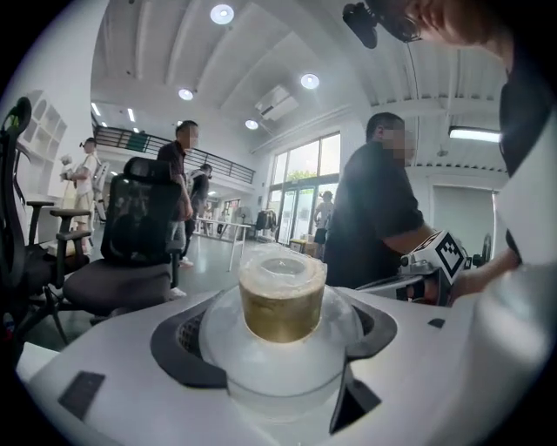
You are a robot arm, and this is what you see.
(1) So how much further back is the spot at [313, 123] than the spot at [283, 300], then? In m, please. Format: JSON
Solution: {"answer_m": 3.86}
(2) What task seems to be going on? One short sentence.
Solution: The gripper seems to be being used to pick up or hold a round object, while people stand around the room.
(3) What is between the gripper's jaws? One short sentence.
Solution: A round, clear object with a brownish-gold middle is between the black jaws.
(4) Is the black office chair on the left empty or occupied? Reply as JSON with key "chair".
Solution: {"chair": "empty"}
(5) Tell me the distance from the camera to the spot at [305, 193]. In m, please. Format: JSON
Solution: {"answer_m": 4.63}
